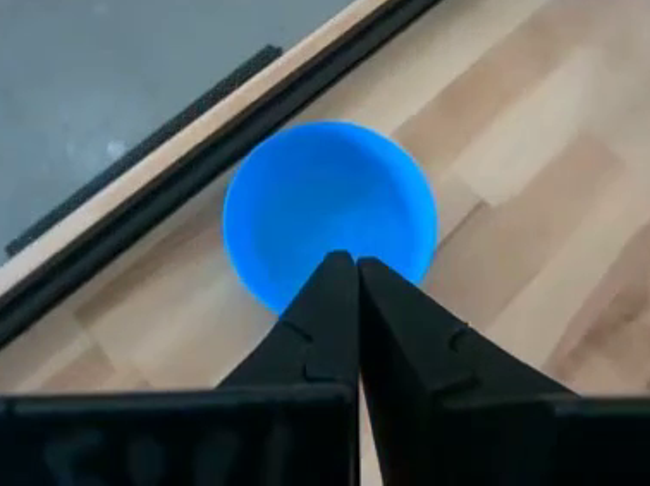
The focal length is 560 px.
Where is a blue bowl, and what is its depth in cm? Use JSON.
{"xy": [331, 193], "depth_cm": 35.6}
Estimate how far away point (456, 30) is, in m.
0.414
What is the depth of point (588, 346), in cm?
33.9
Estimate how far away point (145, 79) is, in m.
1.316
